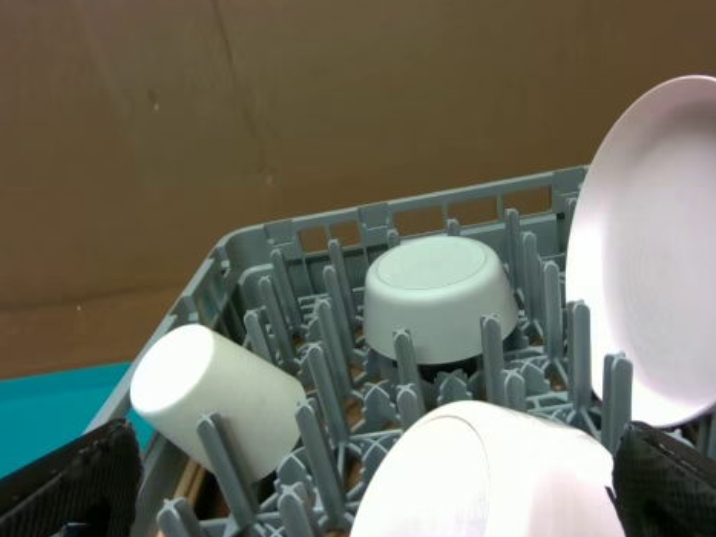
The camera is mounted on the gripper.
Input: Where along the depth axis is the point at (647, 166), counting from the camera? Give it in cm. Use a full sentence.
Output: The photo places the point at (647, 166) at a depth of 29.7 centimeters.
Input: the depth at the point at (531, 114)? Give it in cm. Use a full sentence.
Output: The estimated depth of the point at (531, 114) from the camera is 54.7 centimeters.
Input: Calculate the distance from the point at (193, 151) to the point at (83, 296). Give it in cm. Use a full sentence.
Output: The 3D distance between the point at (193, 151) and the point at (83, 296) comes to 27.8 centimeters.
Input: Does the point at (193, 151) or the point at (32, 263) sit farther from the camera? Use a full sentence.
Output: Between the point at (193, 151) and the point at (32, 263), the object deeper in the scene is the point at (32, 263).
Input: The point at (647, 355) and the point at (83, 296): which one is nearer to the camera? Use a full sentence.
Output: Of the two, the point at (647, 355) and the point at (83, 296), the one nearest the camera is the point at (647, 355).
Input: How far is the point at (55, 332) from where the picture was taken? Give it in cm. Use a full sentence.
Output: The point at (55, 332) appears at a camera distance of 61.9 centimeters.
